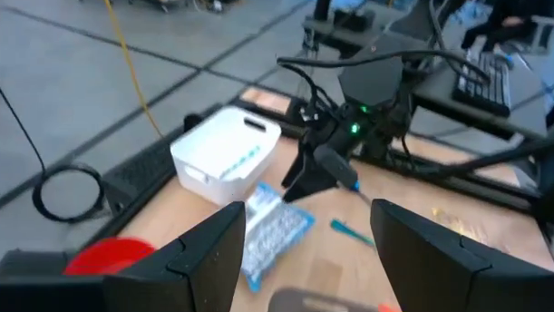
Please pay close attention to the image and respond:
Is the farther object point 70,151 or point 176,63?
point 176,63

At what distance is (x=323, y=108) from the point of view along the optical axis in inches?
14.92

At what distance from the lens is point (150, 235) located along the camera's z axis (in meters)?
0.471

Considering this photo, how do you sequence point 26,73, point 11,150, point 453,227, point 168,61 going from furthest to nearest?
point 168,61, point 26,73, point 11,150, point 453,227

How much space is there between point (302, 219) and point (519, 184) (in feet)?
1.865

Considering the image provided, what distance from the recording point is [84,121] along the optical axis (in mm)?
2079

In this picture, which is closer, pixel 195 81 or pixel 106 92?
pixel 106 92

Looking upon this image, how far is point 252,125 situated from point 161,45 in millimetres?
3069

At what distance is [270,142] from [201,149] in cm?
14.1

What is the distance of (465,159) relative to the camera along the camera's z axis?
73.2cm

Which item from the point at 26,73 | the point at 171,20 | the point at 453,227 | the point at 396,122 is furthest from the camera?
the point at 171,20

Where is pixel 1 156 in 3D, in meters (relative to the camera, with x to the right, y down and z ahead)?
(-1.614, 0.003, 1.715)

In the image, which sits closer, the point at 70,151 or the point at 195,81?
the point at 70,151

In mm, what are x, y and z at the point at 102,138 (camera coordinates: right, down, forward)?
(-1167, -118, 1965)

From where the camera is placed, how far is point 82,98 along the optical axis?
7.511 ft

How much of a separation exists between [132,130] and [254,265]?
1.950 m

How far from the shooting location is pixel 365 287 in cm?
45.1

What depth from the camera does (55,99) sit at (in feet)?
7.329

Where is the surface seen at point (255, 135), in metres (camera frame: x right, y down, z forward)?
(-0.048, -0.044, 0.646)

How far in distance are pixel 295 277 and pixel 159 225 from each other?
0.782ft

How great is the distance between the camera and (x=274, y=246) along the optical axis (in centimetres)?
43.7

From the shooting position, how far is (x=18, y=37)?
2.929 meters

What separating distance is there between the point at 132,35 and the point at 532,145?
3725 millimetres
